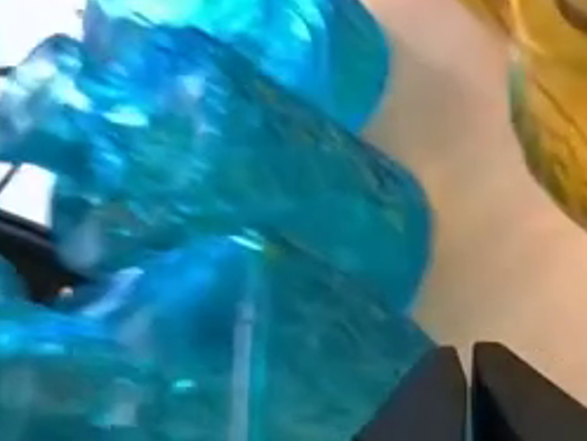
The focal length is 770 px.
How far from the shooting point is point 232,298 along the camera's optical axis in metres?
0.129

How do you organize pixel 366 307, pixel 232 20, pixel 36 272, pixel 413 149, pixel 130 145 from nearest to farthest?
pixel 366 307 < pixel 130 145 < pixel 232 20 < pixel 413 149 < pixel 36 272

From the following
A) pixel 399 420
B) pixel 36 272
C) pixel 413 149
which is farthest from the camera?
pixel 36 272

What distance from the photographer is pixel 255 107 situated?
0.180 m

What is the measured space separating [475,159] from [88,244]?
0.108 m

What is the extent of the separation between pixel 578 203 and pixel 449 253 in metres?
0.099

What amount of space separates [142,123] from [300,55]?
6.9 centimetres

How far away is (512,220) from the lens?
7.93 inches

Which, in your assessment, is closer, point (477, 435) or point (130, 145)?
point (477, 435)

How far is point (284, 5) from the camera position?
0.726 ft

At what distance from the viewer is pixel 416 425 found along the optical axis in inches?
2.99

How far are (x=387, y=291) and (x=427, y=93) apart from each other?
70 millimetres

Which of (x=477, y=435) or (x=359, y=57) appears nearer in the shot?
(x=477, y=435)

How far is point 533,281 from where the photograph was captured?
0.190m

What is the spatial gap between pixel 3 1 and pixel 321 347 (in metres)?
3.262

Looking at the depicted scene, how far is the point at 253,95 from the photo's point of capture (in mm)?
181

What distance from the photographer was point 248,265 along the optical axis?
5.23 inches

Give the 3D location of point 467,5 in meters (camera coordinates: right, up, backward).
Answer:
(0.055, 0.067, -0.238)

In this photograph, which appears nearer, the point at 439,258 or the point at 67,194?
the point at 67,194

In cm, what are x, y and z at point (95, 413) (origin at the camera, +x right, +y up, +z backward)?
(-2.9, -2.9, -11.6)

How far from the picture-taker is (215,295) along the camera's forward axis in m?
0.129

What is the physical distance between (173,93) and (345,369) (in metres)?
0.074

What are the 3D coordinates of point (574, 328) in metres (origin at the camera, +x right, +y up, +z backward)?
(0.068, -0.026, -0.178)
